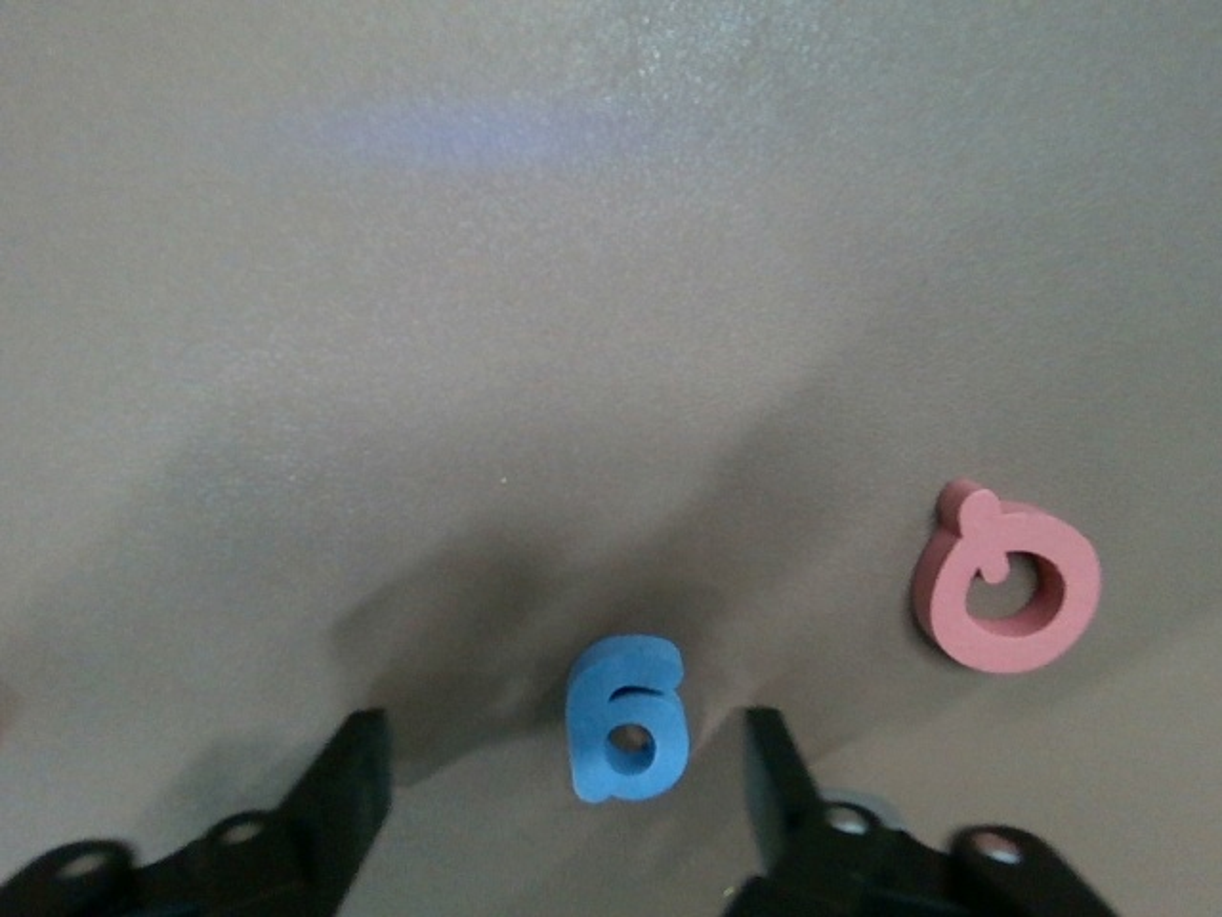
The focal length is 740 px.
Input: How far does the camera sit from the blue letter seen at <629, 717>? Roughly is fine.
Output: 14 cm
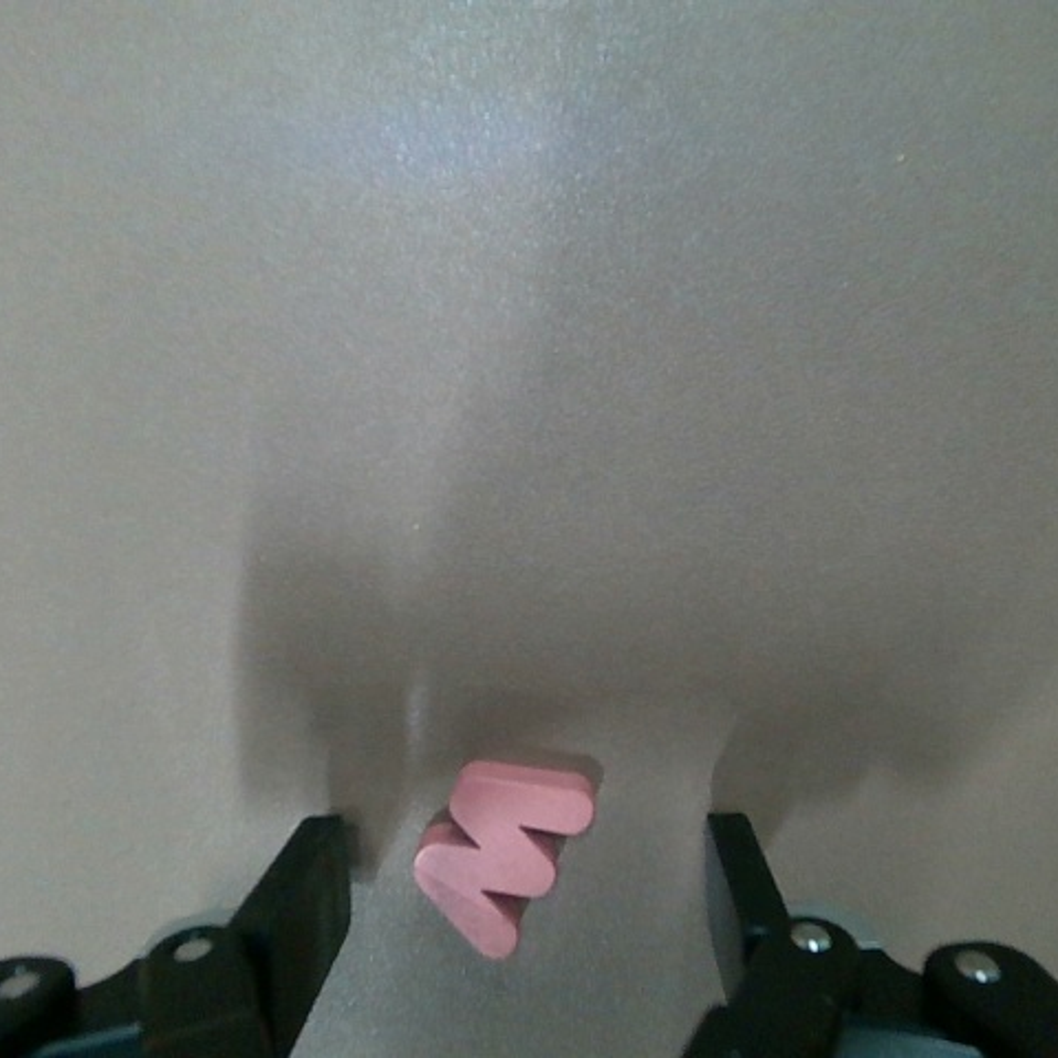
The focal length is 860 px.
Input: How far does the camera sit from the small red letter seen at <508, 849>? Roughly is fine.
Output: 15 cm
